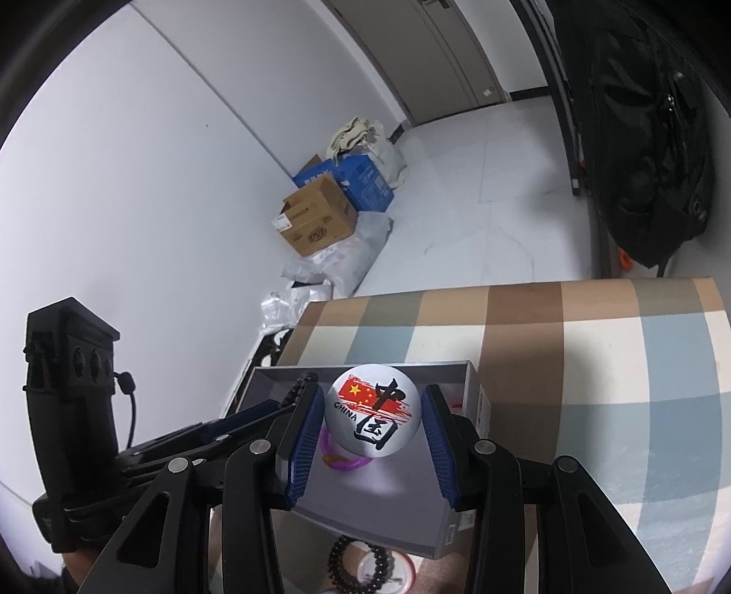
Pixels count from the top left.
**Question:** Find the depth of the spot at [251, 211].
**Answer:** 106.8 centimetres

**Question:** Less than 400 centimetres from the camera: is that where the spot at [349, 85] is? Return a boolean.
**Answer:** True

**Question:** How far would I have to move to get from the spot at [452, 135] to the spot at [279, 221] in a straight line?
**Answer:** 128.6 centimetres

